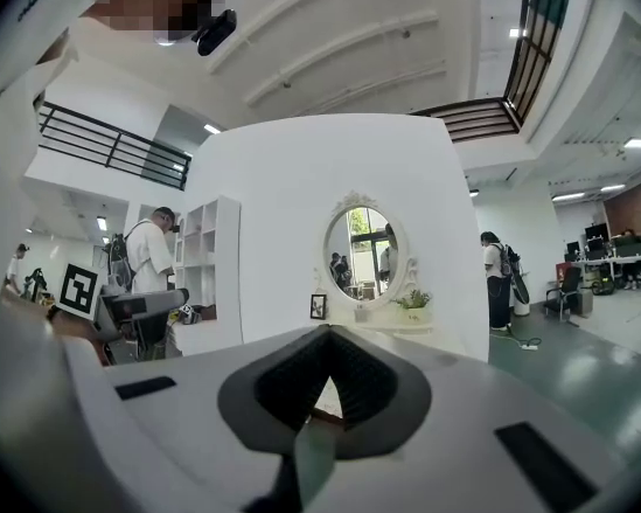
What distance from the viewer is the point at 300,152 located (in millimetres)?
1349

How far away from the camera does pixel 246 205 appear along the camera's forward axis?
5.446 ft

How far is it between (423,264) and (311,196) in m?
0.885

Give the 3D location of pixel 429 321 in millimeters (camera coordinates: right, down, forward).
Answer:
(508, 319, 729)

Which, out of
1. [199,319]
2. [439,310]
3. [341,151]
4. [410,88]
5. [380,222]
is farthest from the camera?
[410,88]

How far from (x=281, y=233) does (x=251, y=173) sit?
0.847 m

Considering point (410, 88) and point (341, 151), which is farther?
point (410, 88)

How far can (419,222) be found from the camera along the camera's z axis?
88.3 centimetres

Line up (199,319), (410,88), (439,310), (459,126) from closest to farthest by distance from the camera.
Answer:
1. (439,310)
2. (199,319)
3. (459,126)
4. (410,88)

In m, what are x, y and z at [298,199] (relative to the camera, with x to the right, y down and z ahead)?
(-0.175, -0.442, 1.316)

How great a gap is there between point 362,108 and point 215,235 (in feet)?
16.237

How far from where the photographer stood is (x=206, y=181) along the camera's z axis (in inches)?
88.96

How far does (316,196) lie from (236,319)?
53.22 inches

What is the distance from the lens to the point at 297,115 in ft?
14.216

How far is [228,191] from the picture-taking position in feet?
6.182

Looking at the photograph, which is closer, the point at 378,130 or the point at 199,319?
the point at 378,130

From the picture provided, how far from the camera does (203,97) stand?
10.328 ft

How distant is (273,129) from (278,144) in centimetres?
28.3

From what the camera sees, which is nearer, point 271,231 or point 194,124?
point 271,231

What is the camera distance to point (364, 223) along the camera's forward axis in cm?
106.2

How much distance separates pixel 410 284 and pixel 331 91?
5447 mm

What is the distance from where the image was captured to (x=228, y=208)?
1598mm

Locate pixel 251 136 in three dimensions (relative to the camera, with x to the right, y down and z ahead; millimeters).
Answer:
(-852, -1428, 1782)
